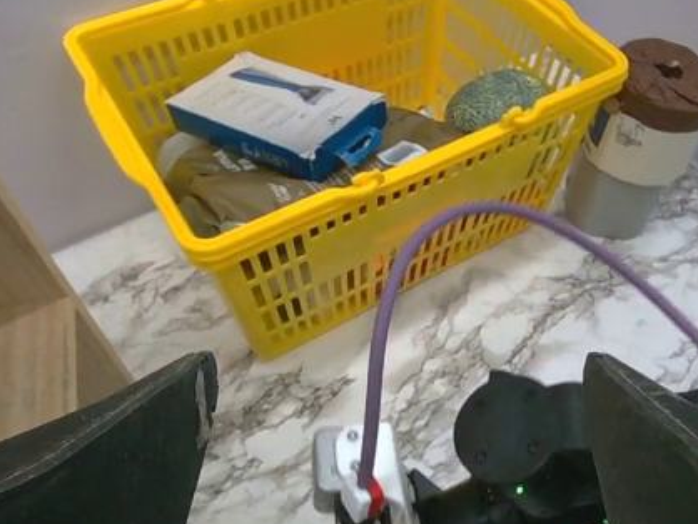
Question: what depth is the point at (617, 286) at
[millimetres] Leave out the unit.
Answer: 736

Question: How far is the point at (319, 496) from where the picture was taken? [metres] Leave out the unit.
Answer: 0.336

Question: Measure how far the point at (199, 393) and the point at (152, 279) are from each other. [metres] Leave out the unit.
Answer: 0.654

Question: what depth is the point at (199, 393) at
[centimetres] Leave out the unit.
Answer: 14.4

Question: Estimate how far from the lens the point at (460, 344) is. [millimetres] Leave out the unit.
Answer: 699

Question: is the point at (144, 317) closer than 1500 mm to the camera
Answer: Yes.

